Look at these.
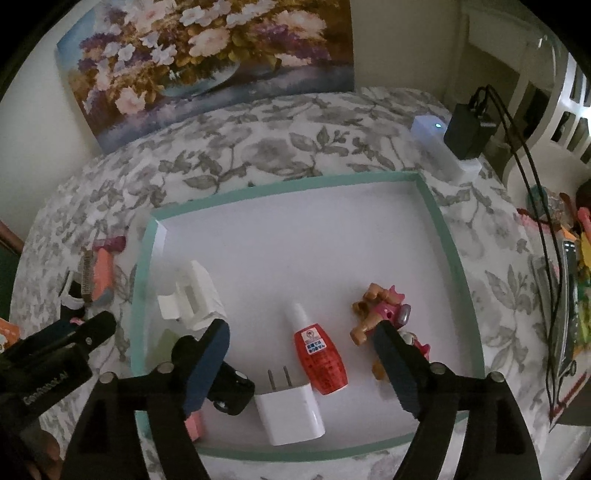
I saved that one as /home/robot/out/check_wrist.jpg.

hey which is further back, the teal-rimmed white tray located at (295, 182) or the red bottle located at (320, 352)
I think the teal-rimmed white tray.
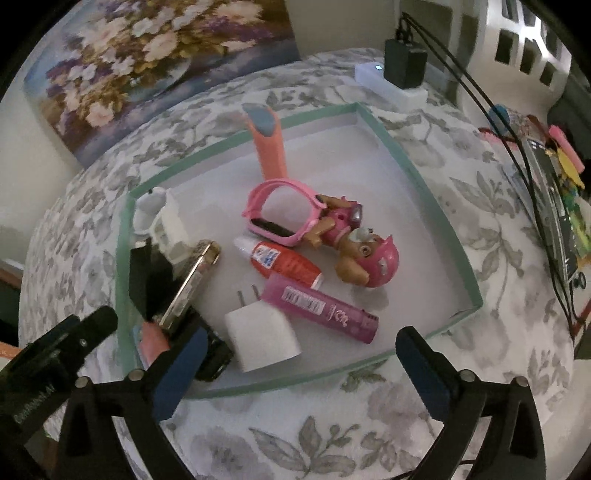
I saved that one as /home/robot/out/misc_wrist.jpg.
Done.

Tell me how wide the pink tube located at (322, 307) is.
That'd be about 1.9 centimeters.
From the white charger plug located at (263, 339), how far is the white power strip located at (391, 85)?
It comes to 32.4 centimeters.
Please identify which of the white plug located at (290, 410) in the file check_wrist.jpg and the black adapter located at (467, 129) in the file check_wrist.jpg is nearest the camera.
It's the white plug.
